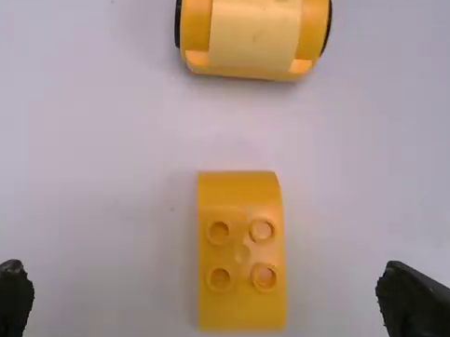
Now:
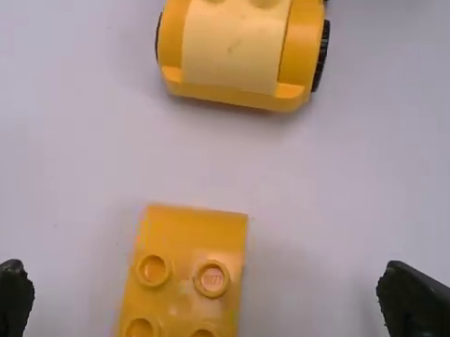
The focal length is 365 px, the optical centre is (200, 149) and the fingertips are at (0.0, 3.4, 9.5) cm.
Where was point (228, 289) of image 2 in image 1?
[275, 235]
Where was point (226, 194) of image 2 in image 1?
[252, 155]
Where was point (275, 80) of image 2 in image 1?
[291, 59]
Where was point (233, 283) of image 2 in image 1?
[278, 229]
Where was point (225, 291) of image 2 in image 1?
[274, 236]
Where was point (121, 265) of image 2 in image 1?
[177, 225]
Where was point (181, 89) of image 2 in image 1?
[204, 70]
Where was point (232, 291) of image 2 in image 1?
[278, 235]
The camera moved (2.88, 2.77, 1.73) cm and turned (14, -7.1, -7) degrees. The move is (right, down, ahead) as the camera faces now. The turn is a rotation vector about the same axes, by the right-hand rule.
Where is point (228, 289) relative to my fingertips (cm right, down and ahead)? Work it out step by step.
Same point in image 1: (275, 235)
Lens distortion: small
With the camera's turn undone = (275, 235) rotated by (-14, 7.1, 7) degrees = (315, 355)
Parallax in x = 315 − 228 = 87 px
Pixels from centre = 315 − 200 = 115 px
Depth = (focal length × move right − pixels from centre × move ahead) ÷ parallax = (365 × 2.88 − 115 × 1.73) ÷ 87 = (1051.2 − 198.95) ÷ 87 = 852.25 ÷ 87 = 9.8 cm
Right of the camera = (x − centre x) × depth ÷ focal length = (228 − 200) × 9.8 ÷ 365 = 0.8 cm
Down from the camera = (y − centre y) × depth ÷ focal length = (289 − 149) × 9.8 ÷ 365 = 3.8 cm
From the fingertips = (right, down, depth) − fingertips = (0.8, 3.8, 9.8) − (0.0, 3.4, 9.5) = (0.8, 0.4, 0.3) cm
Between the fingers? yes
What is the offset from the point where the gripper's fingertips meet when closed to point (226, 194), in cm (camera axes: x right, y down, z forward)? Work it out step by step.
Same point in image 1: (252, 155)
Lens distortion: small
With the camera's turn undone = (252, 155) rotated by (-14, 7.1, 7) degrees = (295, 257)
Parallax in x = 295 − 226 = 69 px
Pixels from centre = 295 − 200 = 95 px
Depth = (focal length × move right − pixels from centre × move ahead) ÷ parallax = (365 × 2.88 − 95 × 1.73) ÷ 69 = (1051.2 − 164.35) ÷ 69 = 886.85 ÷ 69 = 12.9 cm
Right of the camera = (x − centre x) × depth ÷ focal length = (226 − 200) × 12.9 ÷ 365 = 0.9 cm
Down from the camera = (y − centre y) × depth ÷ focal length = (194 − 149) × 12.9 ÷ 365 = 1.6 cm
From the fingertips = (right, down, depth) − fingertips = (0.9, 1.6, 12.9) − (0.0, 3.4, 9.5) = (0.9, -1.8, 3.4) cm
Between the fingers? no
